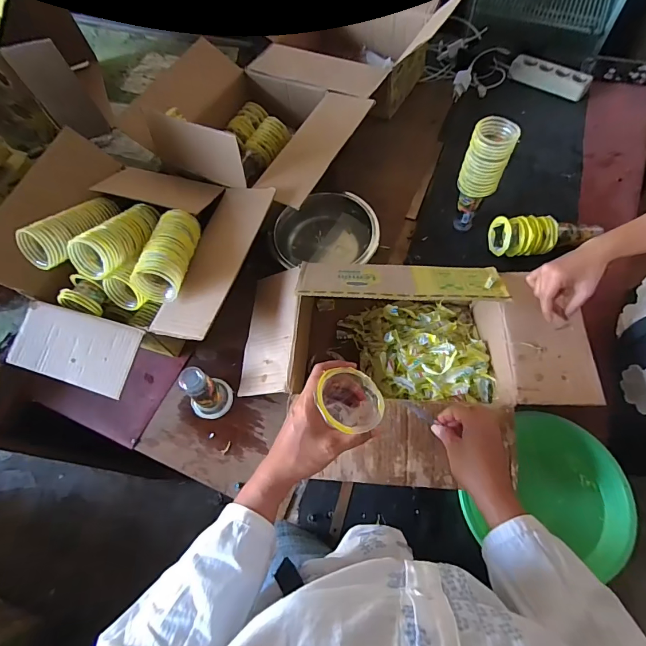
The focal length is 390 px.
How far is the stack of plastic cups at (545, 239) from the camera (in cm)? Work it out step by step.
Opposite edges: (487, 235), (604, 231)
Actual size ~ 23.8 cm
Size in the image = sqrt((604 - 487)**2 + (235 - 231)**2) = 117 px
Depth = focal length * actual size / size in the image = 390 * 23.8 / 117 = 79.3 cm
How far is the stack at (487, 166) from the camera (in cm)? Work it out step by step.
Opposite edges: (504, 117), (454, 228)
Actual size ~ 23.6 cm
Size in the image = sqrt((504 - 454)**2 + (228 - 117)**2) = 122 px
Depth = focal length * actual size / size in the image = 390 * 23.6 / 122 = 75.4 cm
